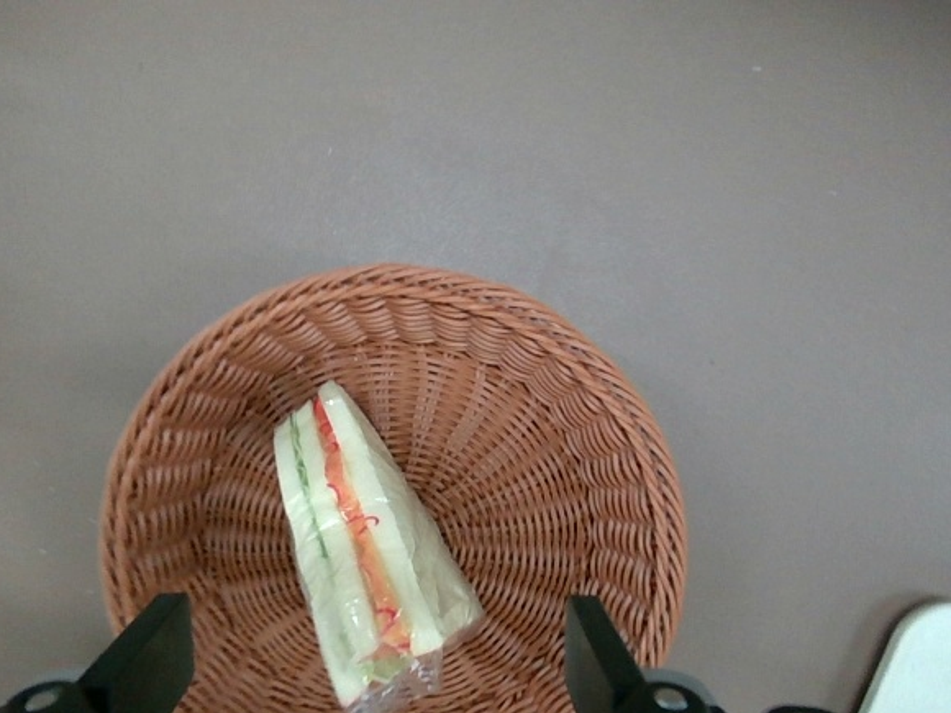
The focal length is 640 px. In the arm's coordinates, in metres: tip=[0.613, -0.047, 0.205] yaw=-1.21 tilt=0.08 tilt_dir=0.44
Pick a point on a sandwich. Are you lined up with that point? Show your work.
Sandwich: at (363, 566)
Spot straight below the gripper: (404, 495)
Error right in the image ≈ -0.016 m
Error up in the image ≈ -0.024 m
Image right, in the arm's axes = (cos(yaw), sin(yaw)) = (cos(-1.21), sin(-1.21)) = (0.353, -0.936)
Image up, in the arm's axes = (-sin(yaw), cos(yaw)) = (0.936, 0.353)
Move = error right × image right + error up × image up = -0.016 × (0.353, -0.936) + (-0.024) × (0.936, 0.353) = (-0.028, 0.007) m
Goal = tip + move = (0.613, -0.047) + (-0.028, 0.007) = (0.585, -0.040) m
Distance to move = √((-0.028)² + 0.007²) = 0.029 m
Lined up (within 0.02 m)? 0.029 ≥ 0.02, so no
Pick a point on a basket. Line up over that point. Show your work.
Basket: at (558, 426)
Spot straight below the gripper: (404, 495)
Error right in the image ≈ 0.081 m
Error up in the image ≈ 0.022 m
Image right, in the arm's axes = (cos(yaw), sin(yaw)) = (cos(-1.21), sin(-1.21)) = (0.353, -0.936)
Image up, in the arm's axes = (-sin(yaw), cos(yaw)) = (0.936, 0.353)
Move = error right × image right + error up × image up = 0.081 × (0.353, -0.936) + 0.022 × (0.936, 0.353) = (0.049, -0.068) m
Goal = tip + move = (0.613, -0.047) + (0.049, -0.068) = (0.662, -0.115) m
Distance to move = √(0.049² + (-0.068)²) = 0.084 m
Lined up before the move (within 0.02 m)? 0.084 ≥ 0.02, so no
